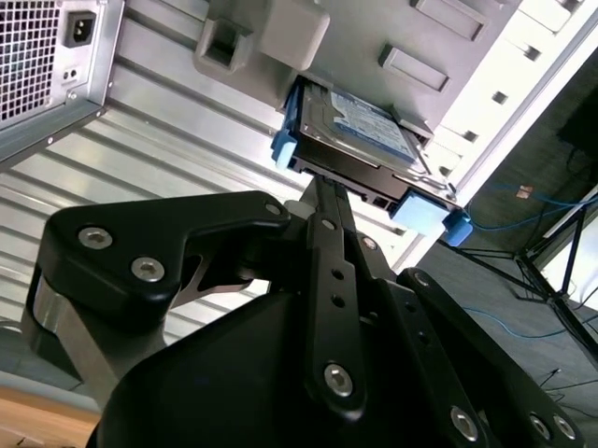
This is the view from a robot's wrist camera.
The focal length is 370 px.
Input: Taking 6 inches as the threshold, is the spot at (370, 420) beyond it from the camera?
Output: no
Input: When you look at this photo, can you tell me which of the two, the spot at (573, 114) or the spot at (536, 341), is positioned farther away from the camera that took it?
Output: the spot at (536, 341)
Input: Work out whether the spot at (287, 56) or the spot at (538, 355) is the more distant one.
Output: the spot at (538, 355)
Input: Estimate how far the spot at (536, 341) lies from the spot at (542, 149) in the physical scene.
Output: 36 inches
